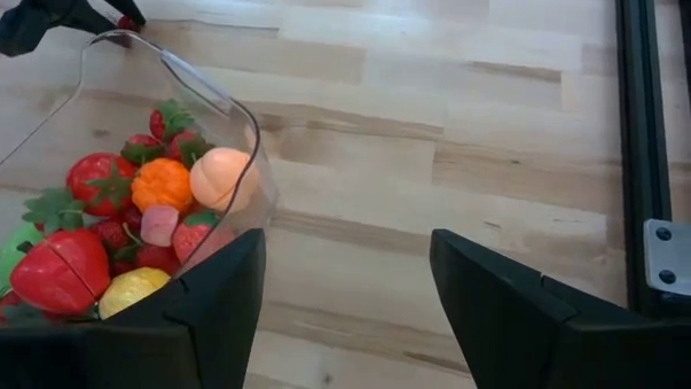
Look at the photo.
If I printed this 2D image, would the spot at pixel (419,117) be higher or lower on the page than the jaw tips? Higher.
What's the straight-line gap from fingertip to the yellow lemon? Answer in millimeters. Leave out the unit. 220
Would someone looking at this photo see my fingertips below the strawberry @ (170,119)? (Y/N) Y.
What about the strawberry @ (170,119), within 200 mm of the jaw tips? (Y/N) N.
